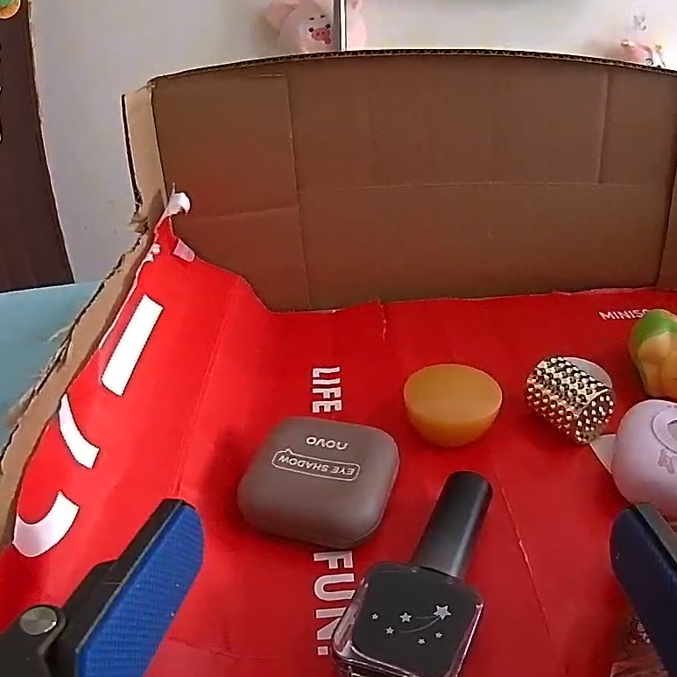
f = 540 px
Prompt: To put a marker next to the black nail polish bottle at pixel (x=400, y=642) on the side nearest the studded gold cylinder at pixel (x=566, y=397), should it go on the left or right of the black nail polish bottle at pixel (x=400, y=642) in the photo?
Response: right

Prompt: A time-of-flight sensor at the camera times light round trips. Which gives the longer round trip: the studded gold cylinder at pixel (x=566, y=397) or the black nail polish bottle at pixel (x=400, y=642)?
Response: the studded gold cylinder

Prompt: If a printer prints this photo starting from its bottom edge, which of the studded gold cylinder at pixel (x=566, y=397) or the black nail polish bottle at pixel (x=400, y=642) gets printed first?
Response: the black nail polish bottle

